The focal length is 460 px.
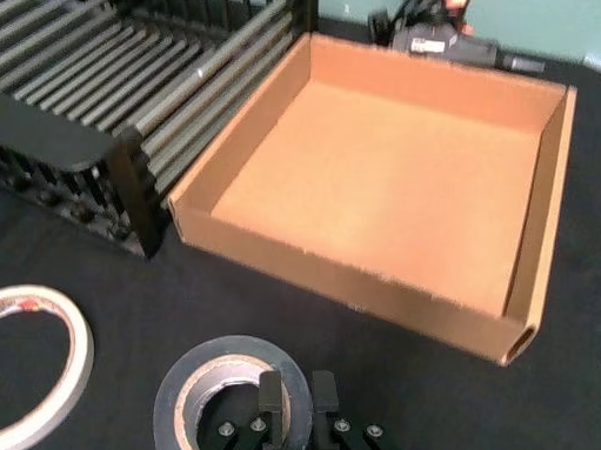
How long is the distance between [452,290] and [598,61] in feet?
0.931

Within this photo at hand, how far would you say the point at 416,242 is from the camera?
290mm

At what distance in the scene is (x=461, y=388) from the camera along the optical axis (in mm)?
230

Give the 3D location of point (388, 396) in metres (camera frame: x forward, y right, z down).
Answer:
(0.227, 0.044, 0.085)

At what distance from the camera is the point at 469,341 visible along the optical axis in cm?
23.6

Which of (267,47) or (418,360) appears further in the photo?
(267,47)

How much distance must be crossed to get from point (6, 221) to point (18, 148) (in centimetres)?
11.4

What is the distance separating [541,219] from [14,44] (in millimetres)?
414

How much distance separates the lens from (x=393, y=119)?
37.1cm

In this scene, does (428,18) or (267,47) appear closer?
(267,47)

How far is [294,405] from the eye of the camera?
17.5 centimetres

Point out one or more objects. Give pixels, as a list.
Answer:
- silver tape (221, 394)

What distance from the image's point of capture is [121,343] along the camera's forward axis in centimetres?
24.7

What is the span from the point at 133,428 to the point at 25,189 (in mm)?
197

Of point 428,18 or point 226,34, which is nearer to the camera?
point 428,18

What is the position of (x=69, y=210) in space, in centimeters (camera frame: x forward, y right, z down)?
(30.0, -15.3, -0.9)

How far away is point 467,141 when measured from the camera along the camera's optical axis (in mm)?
352

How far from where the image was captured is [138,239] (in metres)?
0.269
